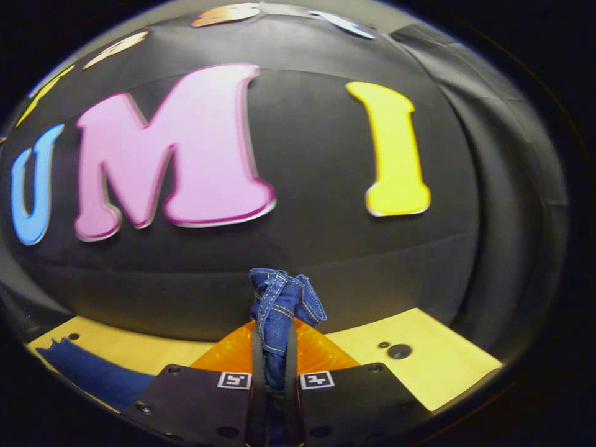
1. does the point at (246, 249) exceed 80 cm in distance from the camera
Return a boolean.
false
2. From this vantage point, how far off is the point at (336, 231), in centimeters? Just the number.
32.9
3. Let me know the depth of the point at (158, 329). I need it in centimeters. Just the number.
36.7
4. is the camera less than 10 cm away from the point at (259, 121)
Return a boolean.
false
5. Which is nearer to us in this shot, the point at (360, 326) or the point at (311, 146)?
point at (311, 146)
6. i need the depth for the point at (130, 267)
I need it in centimeters. Just the number.
28.9
